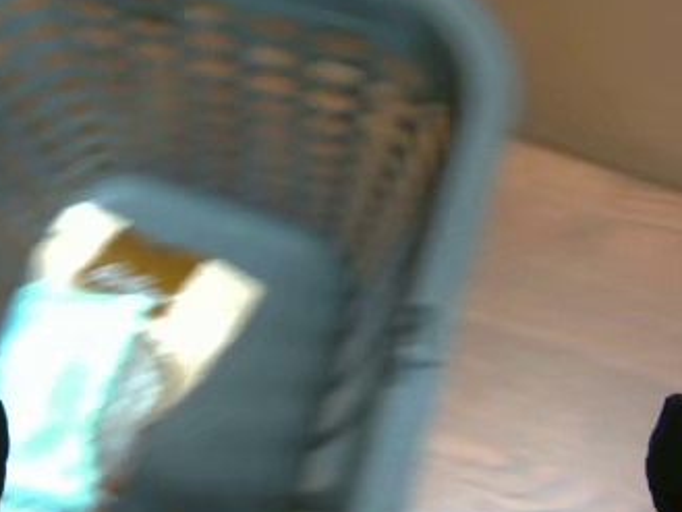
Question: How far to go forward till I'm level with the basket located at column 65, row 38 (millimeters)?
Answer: Approximately 318 millimeters

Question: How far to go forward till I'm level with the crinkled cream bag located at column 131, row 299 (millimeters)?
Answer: Approximately 298 millimeters

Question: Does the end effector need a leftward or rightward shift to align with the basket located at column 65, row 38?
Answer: Left

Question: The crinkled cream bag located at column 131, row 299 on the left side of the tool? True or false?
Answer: True

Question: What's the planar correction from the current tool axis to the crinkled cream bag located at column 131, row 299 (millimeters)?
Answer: Left: 125 millimeters, down: 193 millimeters

